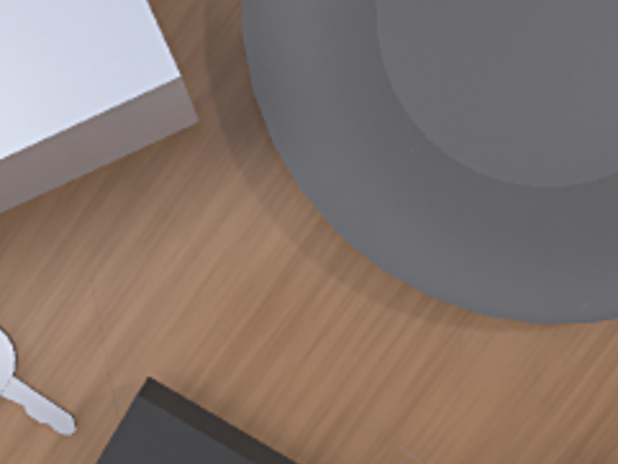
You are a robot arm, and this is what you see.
Range to the plate located at (565, 34)? (in cm) Answer: 25.5
Estimate how far from the lens point (614, 255) is. (in cm) Answer: 24.8
Tell me whether point (337, 457) is closer to the camera than point (11, 175). Write 1 for yes and 0 for no. Answer: 0
